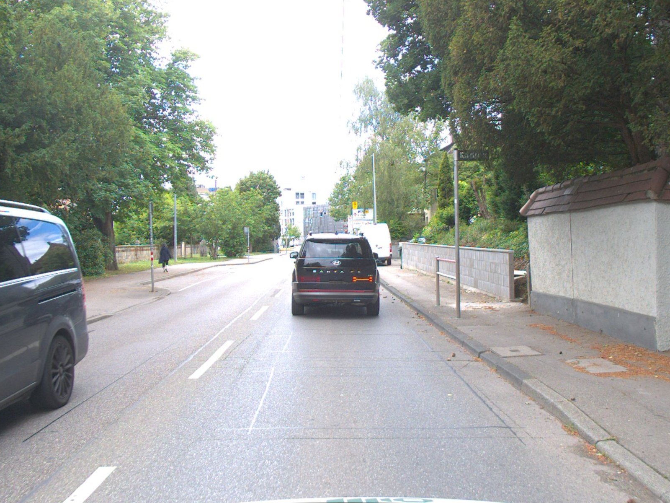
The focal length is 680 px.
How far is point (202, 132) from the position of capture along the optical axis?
138ft

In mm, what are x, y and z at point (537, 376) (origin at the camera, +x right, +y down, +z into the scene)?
(2070, 1216, 6903)

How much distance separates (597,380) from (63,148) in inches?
711

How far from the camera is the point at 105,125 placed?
22955 millimetres

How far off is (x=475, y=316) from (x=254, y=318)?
4183 mm

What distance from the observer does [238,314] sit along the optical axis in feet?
45.2

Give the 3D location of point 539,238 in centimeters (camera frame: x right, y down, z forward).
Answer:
(389, -24, 1276)

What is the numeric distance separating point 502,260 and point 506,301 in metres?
1.80

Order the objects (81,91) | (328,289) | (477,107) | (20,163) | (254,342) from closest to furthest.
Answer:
(477,107) → (254,342) → (328,289) → (20,163) → (81,91)

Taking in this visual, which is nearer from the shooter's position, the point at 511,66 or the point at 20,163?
the point at 511,66

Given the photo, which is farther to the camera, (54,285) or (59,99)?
(59,99)

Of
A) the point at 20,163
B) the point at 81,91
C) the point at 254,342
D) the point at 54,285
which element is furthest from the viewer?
the point at 81,91

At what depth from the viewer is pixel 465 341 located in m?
10.1

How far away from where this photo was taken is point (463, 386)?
22.8 feet

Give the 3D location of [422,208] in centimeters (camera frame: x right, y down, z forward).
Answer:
(814, -382, 6295)

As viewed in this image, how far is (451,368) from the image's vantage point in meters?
7.87

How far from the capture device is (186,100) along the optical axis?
41123mm

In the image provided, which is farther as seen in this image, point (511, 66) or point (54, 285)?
point (511, 66)

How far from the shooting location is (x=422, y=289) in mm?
19411

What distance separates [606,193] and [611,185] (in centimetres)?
16

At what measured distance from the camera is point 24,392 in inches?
230

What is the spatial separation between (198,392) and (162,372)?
1220 millimetres

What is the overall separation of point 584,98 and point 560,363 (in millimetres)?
3463
